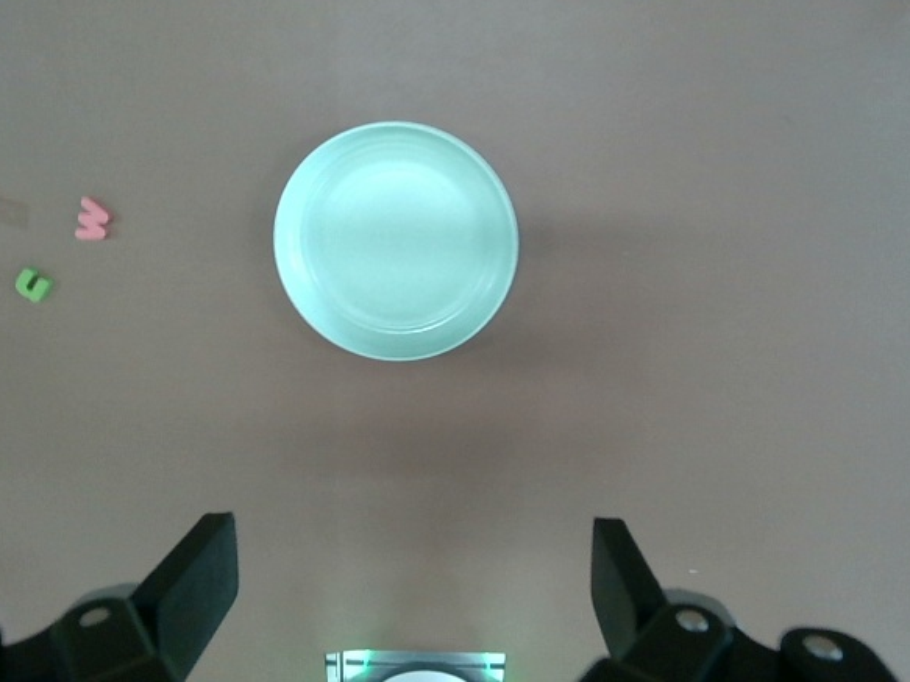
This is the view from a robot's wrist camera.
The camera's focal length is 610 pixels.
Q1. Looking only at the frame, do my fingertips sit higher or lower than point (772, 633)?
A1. higher

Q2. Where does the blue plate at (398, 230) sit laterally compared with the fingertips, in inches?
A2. left: 1.5 in

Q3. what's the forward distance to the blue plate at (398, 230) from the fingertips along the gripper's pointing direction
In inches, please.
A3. 14.2 in

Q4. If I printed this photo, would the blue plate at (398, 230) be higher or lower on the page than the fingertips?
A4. higher

